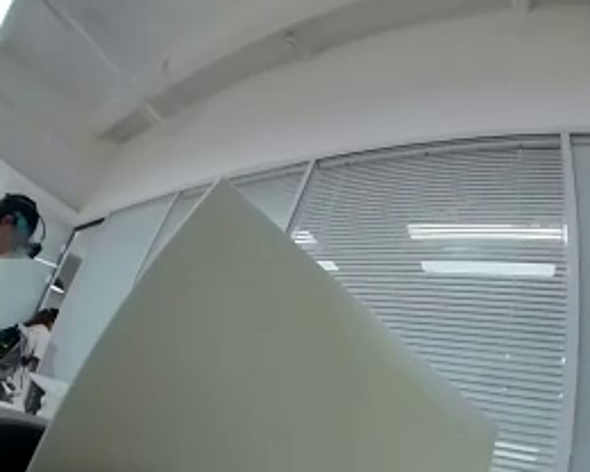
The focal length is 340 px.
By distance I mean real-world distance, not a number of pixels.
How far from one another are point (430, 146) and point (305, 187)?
1.762 feet

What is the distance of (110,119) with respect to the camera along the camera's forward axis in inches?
126.37

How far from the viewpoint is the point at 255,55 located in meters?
2.34

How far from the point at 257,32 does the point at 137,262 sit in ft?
5.06

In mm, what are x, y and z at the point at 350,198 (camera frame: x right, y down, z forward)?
(210, -148, 1333)

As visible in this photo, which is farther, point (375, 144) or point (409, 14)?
point (409, 14)

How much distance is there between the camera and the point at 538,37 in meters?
1.31

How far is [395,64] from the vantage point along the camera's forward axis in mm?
1704

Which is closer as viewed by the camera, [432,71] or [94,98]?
[432,71]

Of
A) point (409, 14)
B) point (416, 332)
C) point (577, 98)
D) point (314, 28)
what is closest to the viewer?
point (416, 332)

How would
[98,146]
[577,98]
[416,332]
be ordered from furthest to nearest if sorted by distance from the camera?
[98,146] → [577,98] → [416,332]

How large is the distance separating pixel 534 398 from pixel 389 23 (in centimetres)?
207.1

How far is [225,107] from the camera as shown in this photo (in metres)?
2.50

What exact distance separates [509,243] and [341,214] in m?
0.62

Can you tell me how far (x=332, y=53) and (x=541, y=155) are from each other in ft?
5.04

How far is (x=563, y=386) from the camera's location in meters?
0.59

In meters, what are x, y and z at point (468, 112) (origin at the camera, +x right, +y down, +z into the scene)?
(0.655, -0.519, 1.254)

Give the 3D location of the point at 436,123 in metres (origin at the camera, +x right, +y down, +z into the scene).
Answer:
(0.543, -0.470, 1.308)

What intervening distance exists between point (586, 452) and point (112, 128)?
405.8cm

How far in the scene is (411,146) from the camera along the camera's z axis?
1.29 meters

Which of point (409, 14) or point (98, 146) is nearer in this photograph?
point (409, 14)

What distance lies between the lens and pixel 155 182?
2466 mm

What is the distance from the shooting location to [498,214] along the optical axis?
0.96 meters
